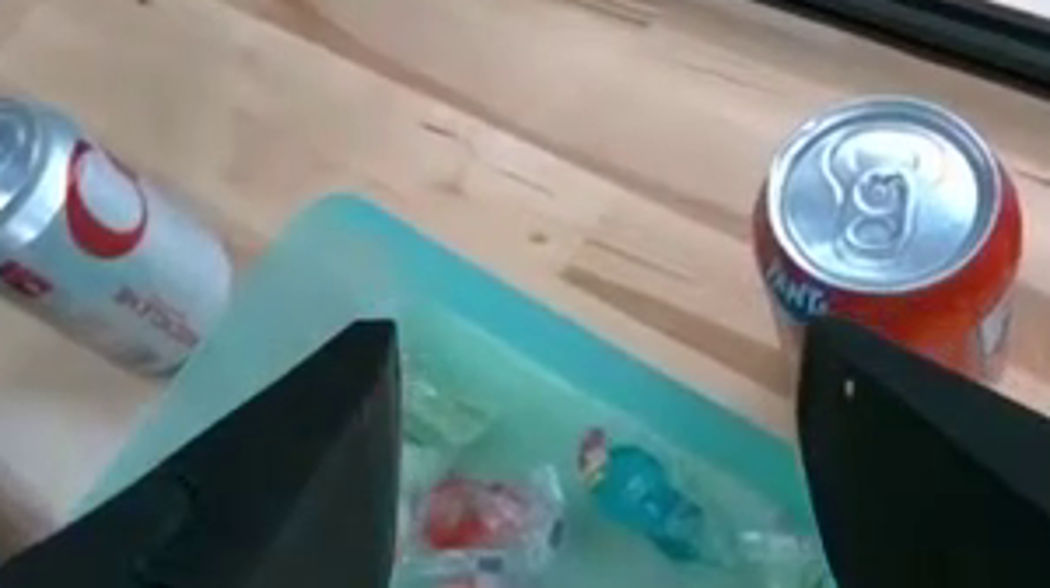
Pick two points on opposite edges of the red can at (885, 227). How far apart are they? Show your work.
Physical size ≈ 6.4 cm
Opposite edges: (754, 207), (1023, 250)
Size in the image = √((1023 - 754)² + (250 - 207)²) = 272 px
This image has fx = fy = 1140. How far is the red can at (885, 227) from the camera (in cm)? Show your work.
Distance from the camera = focal length × physical size / size in the image = 1140 × 6.4 / 272 = 26.8 cm
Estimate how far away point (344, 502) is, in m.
0.081
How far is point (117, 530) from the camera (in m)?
0.065
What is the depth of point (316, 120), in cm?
50.6
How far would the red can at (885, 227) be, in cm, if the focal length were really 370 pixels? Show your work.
Distance from the camera = focal length × physical size / size in the image = 370 × 6.4 / 272 = 8.7 cm
